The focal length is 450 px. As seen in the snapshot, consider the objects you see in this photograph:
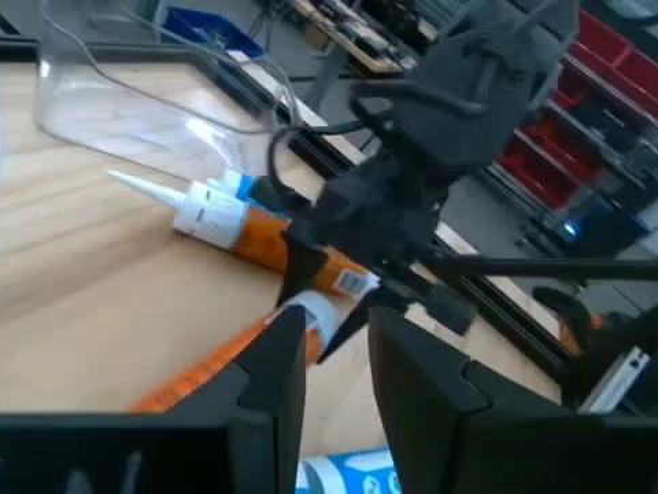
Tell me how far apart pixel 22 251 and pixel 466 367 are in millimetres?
336

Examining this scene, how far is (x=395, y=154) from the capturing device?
276 millimetres

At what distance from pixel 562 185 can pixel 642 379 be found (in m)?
3.642

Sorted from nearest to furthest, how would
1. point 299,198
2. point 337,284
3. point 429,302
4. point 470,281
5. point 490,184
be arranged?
point 429,302 < point 299,198 < point 337,284 < point 470,281 < point 490,184

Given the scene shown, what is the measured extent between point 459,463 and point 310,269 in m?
0.267

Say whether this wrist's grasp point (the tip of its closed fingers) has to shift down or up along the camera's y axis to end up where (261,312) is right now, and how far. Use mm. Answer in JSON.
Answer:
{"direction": "down", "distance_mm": 39}

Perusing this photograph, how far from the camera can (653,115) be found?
137.74 inches

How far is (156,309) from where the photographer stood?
0.337 meters

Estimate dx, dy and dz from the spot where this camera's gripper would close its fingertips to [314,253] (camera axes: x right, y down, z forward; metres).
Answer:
(-0.013, -0.016, 0.210)

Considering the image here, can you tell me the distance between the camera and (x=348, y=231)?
0.882ft

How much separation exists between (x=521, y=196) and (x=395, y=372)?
427.9cm

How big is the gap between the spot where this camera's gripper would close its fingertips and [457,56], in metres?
0.180

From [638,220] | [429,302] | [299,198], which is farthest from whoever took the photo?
[638,220]

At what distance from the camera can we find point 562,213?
382.7 cm

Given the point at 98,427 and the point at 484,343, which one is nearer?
the point at 98,427

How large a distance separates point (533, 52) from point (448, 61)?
0.049m

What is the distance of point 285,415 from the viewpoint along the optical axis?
0.070 m

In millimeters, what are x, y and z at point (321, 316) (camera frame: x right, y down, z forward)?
(-6, 48, 310)

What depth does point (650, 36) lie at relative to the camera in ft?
11.485

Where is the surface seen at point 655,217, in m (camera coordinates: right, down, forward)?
(2.422, -0.218, 3.448)

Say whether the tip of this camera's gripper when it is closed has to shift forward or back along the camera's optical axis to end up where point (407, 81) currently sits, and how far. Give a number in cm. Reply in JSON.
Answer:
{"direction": "forward", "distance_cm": 12.6}

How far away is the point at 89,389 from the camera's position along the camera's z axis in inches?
10.50

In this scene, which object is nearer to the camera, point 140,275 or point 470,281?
point 140,275

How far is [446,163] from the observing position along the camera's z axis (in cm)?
23.7

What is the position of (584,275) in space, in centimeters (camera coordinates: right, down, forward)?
(31.3, 3.5, 56.5)

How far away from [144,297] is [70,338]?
6.6cm

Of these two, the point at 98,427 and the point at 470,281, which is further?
the point at 470,281
